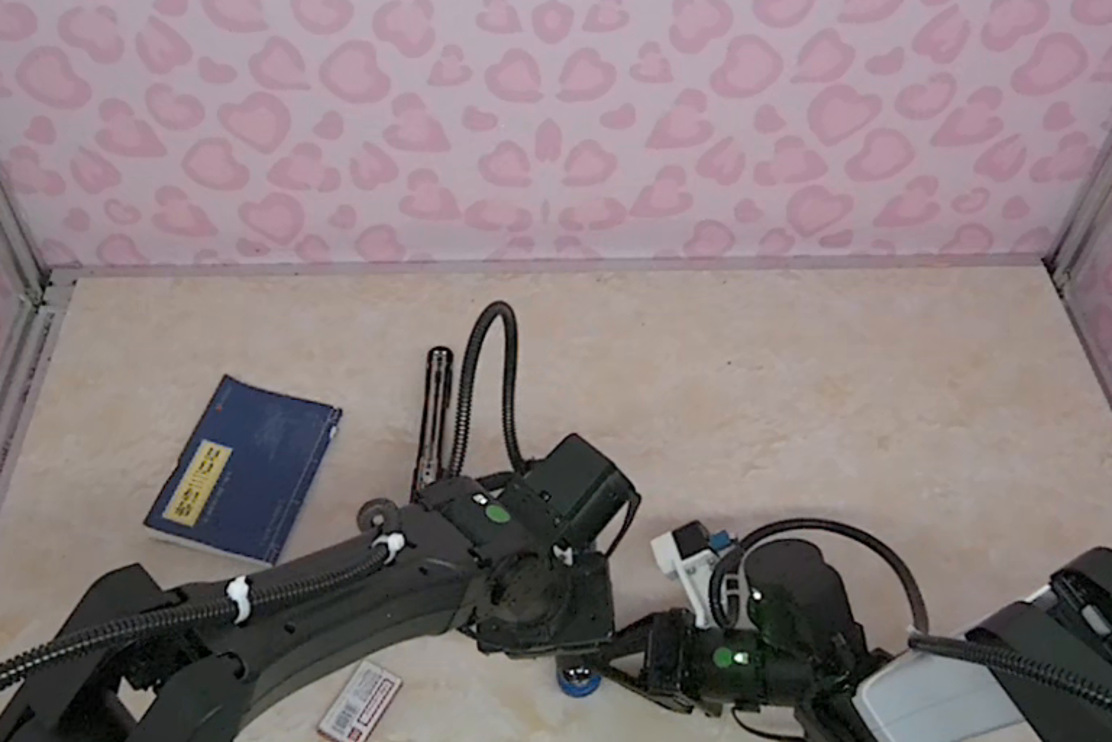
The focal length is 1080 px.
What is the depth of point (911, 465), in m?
1.068
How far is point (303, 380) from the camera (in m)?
1.133
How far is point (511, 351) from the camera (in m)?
0.812
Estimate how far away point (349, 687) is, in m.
0.905
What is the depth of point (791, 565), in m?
0.772
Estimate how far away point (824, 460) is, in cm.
107.4
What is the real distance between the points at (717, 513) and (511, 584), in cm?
44.6
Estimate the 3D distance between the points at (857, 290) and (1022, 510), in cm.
30.2
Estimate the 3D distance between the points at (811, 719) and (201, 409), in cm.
64.2
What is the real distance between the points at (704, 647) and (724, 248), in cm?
55.8
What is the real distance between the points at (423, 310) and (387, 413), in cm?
14.5
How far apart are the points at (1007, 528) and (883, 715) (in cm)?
41.5
